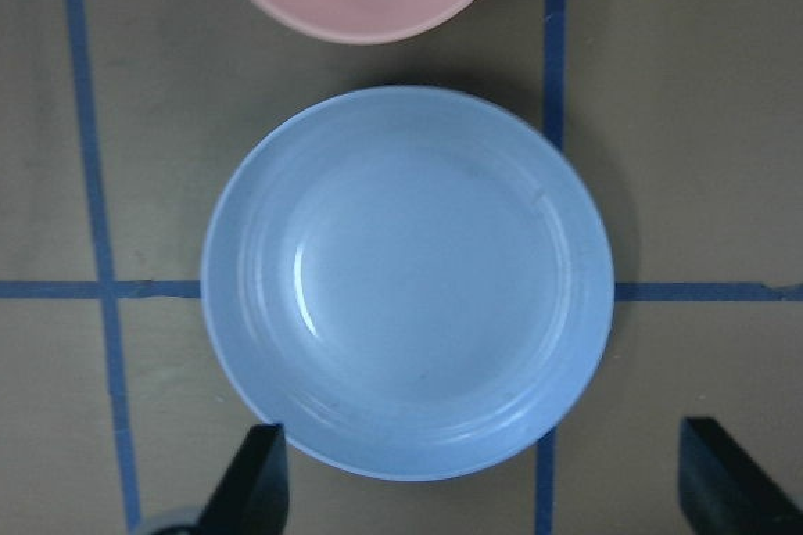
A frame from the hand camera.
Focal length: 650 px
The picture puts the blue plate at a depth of 334 mm.
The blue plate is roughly 200 mm across.
